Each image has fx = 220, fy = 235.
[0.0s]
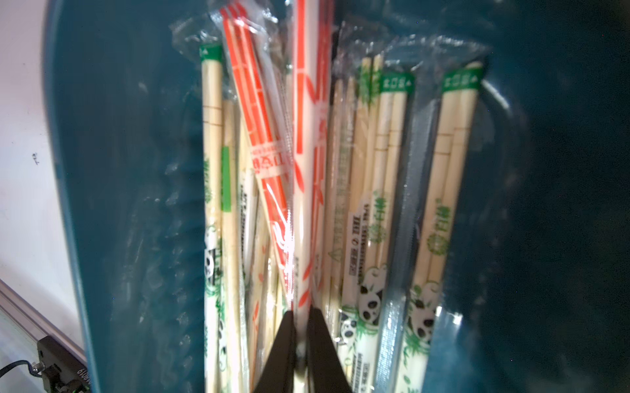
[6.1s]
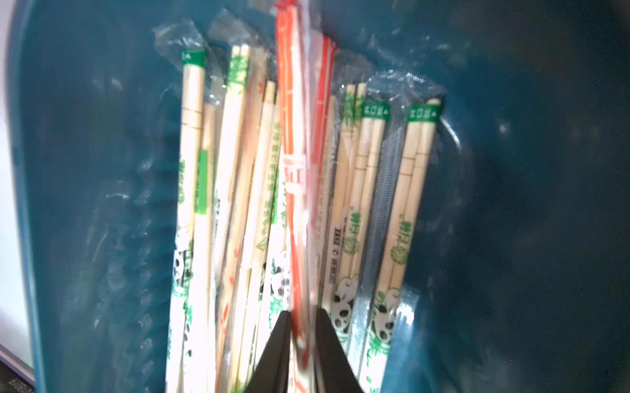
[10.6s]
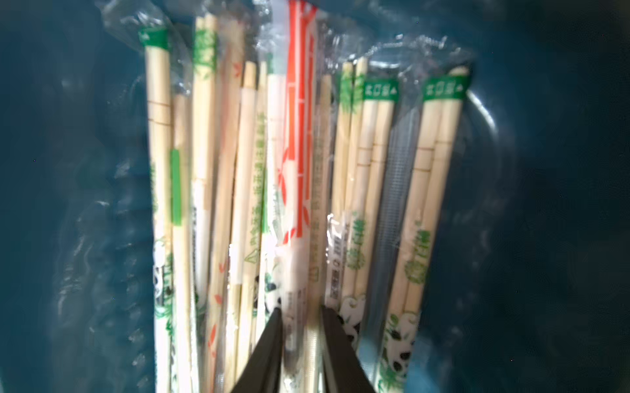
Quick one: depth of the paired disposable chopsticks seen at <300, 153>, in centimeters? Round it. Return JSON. {"result_cm": 7}
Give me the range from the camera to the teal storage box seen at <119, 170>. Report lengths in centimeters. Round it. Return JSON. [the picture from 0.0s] {"result_cm": 9}
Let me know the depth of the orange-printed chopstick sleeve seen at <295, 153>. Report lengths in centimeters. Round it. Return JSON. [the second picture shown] {"result_cm": 8}
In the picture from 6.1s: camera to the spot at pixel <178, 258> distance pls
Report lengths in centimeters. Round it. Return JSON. {"result_cm": 11}
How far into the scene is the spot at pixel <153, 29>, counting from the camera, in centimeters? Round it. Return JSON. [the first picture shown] {"result_cm": 8}
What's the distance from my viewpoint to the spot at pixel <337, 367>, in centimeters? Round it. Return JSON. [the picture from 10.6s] {"result_cm": 7}
